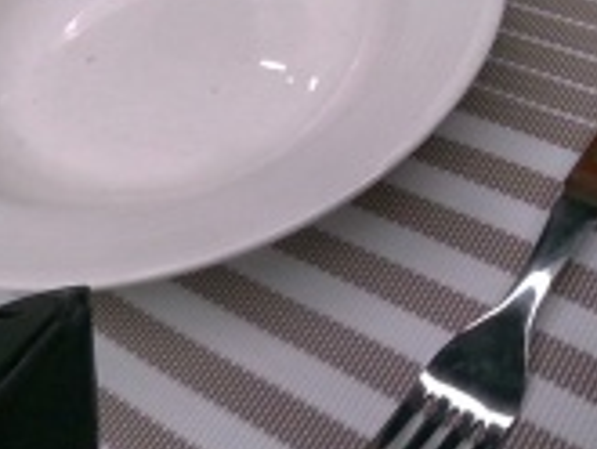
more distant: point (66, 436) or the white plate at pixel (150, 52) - the white plate at pixel (150, 52)
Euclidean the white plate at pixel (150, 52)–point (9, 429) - 0.21 meters
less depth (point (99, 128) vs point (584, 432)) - point (584, 432)
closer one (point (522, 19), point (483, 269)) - point (483, 269)
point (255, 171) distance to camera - 0.20 meters
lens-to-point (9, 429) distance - 0.07 meters
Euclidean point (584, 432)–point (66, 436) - 0.12 meters
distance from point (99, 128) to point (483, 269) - 0.13 meters
